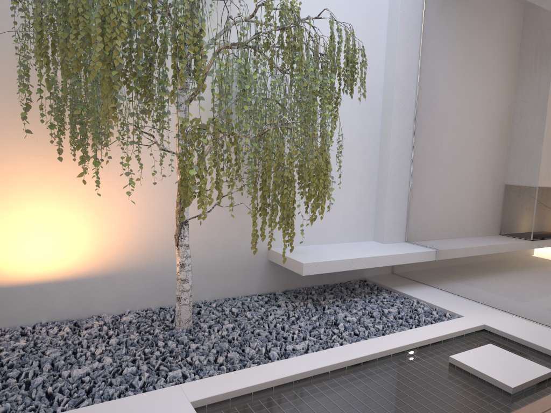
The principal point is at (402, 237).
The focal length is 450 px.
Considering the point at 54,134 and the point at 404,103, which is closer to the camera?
the point at 54,134

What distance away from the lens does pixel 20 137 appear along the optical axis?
2.91m

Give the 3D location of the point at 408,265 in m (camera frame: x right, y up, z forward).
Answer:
(0.06, -0.31, 4.85)

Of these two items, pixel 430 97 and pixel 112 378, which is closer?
pixel 112 378

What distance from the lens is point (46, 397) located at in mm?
2240

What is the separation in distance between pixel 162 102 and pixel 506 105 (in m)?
2.58

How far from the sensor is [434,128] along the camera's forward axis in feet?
14.6

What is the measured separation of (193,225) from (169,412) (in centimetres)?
192

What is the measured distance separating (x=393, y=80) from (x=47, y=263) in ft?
10.5

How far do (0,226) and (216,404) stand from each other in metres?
2.01

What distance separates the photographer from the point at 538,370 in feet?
9.03

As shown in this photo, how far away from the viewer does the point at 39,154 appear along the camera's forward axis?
2979 mm

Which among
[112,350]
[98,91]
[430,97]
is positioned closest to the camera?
[98,91]

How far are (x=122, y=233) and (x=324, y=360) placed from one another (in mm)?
1902

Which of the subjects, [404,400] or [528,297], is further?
[528,297]

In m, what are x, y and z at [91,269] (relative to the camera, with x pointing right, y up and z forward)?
(-2.25, -0.23, 3.27)

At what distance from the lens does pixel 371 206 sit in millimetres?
4739

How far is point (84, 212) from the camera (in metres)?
3.19

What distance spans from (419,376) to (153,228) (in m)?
2.36

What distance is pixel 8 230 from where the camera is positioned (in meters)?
2.95

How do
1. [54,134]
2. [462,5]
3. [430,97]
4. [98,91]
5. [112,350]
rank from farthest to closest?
[430,97] → [462,5] → [112,350] → [54,134] → [98,91]

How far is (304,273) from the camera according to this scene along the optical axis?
360 centimetres

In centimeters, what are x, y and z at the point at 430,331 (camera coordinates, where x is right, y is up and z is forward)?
(22, -69, 332)
